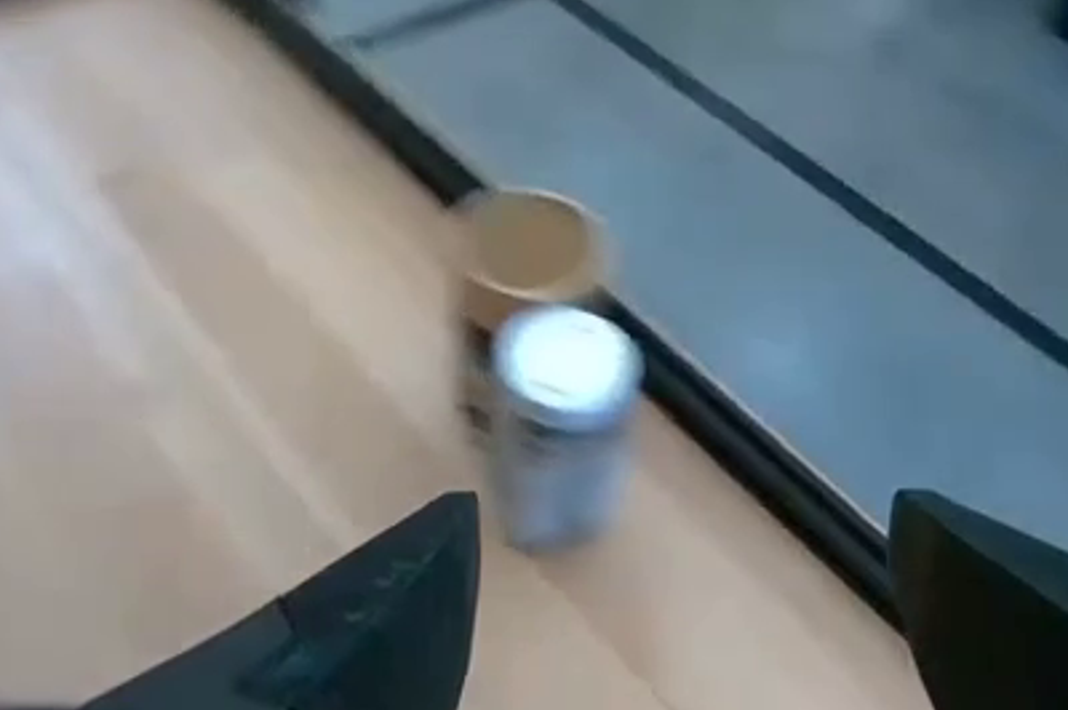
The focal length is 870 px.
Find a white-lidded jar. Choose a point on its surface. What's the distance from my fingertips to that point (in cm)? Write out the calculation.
Where the fingertips would meet: pixel (687, 533), depth ≈ 10.9 cm
White-lidded jar: pixel (564, 359), depth ≈ 30.1 cm
Ahead = object depth - fingertip depth = 30.1 - 10.9 = 19.2 cm
Right of the fingertips ≈ -2.4 cm
Down from the fingertips ≈ -2.8 cm
Distance = sqrt(ahead^2 + right^2 + down^2) = sqrt(19.2^2 + (-2.4)^2 + (-2.8)^2) = 19.6 cm
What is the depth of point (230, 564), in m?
0.351
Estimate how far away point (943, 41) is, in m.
2.326
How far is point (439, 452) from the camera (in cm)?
39.5
